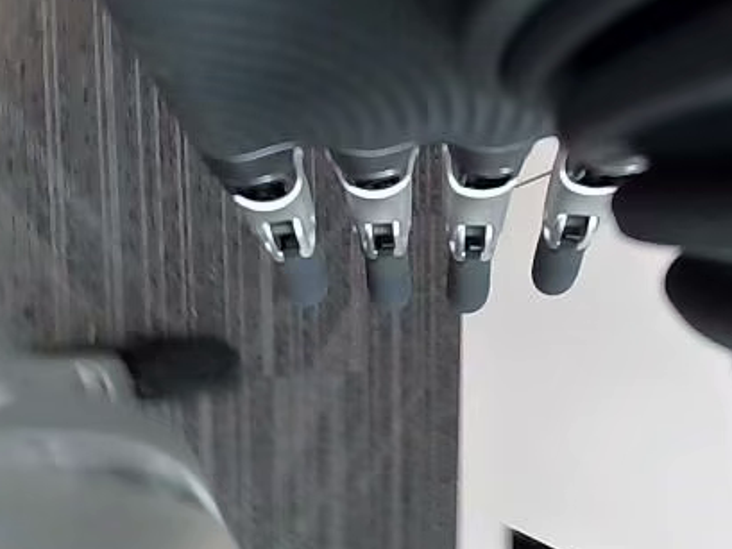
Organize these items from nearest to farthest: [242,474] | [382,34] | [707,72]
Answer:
[707,72] < [382,34] < [242,474]

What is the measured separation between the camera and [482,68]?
0.244 ft

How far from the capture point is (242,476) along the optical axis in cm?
61.3

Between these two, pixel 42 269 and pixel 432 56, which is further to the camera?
pixel 42 269

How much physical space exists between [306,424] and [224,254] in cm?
20.5

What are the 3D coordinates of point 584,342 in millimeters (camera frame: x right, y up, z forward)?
(219, -67, 536)

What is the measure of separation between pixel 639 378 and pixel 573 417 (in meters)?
0.098

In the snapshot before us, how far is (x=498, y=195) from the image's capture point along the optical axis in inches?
5.78

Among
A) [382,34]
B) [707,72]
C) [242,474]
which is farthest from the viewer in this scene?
[242,474]

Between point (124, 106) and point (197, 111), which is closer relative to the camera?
point (197, 111)

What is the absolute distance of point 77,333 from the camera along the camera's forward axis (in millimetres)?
569

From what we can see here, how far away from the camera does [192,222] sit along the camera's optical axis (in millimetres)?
602

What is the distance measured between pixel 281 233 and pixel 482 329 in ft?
2.004

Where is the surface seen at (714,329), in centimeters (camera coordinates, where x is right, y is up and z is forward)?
(4.5, -0.7, 6.7)

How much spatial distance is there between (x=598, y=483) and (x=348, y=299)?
336 mm

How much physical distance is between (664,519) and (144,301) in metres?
0.524

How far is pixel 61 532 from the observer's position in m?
0.192

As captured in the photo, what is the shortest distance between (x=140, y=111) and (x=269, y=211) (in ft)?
1.688

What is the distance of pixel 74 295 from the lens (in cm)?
57.0

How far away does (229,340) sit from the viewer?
0.610 metres

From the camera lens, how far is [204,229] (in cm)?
60.4

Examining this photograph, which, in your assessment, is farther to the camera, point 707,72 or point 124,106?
point 124,106

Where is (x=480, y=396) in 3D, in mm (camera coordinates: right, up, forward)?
(150, -159, 709)
